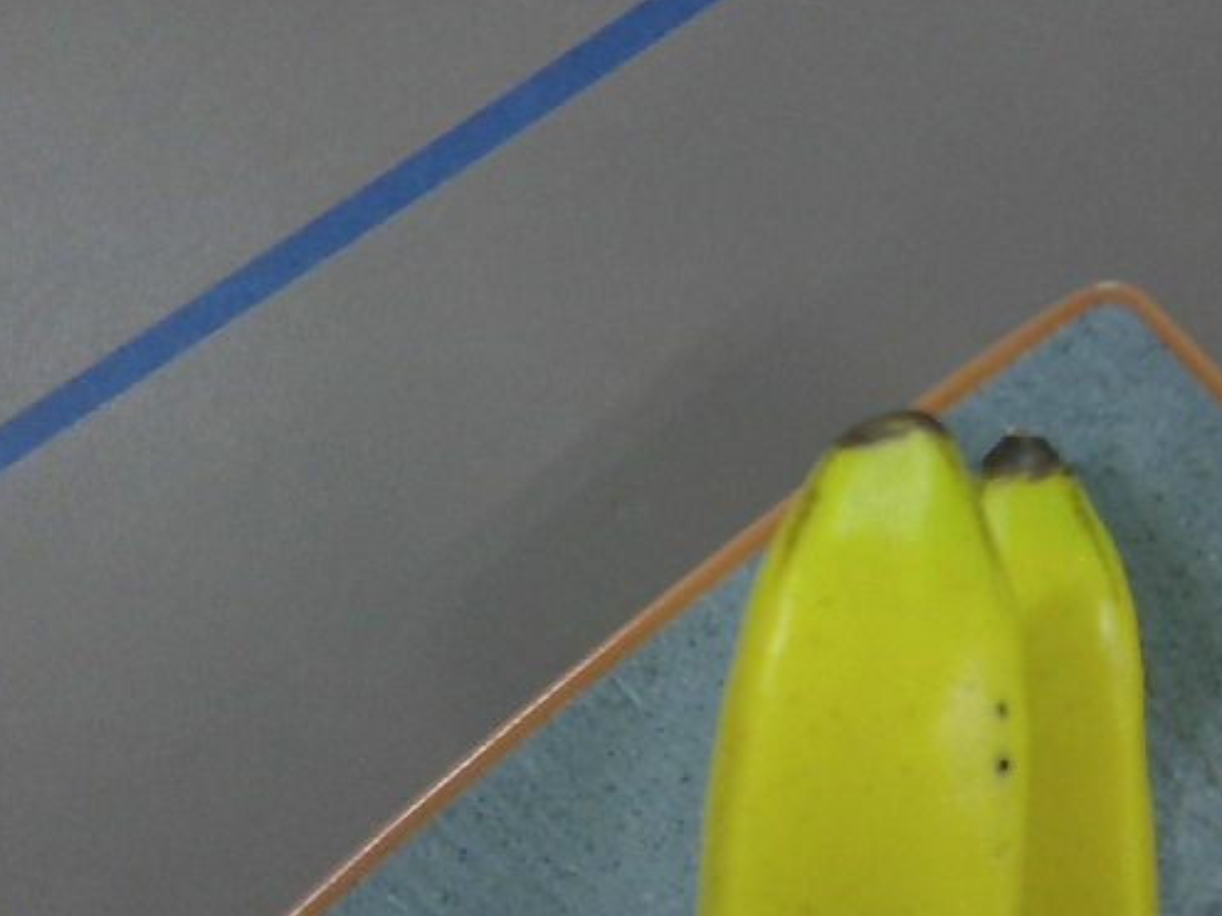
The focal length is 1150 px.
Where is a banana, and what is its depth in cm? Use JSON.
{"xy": [860, 860], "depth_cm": 12.5}
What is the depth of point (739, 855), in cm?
13.0
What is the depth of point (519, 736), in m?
0.203
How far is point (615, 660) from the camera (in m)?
0.202
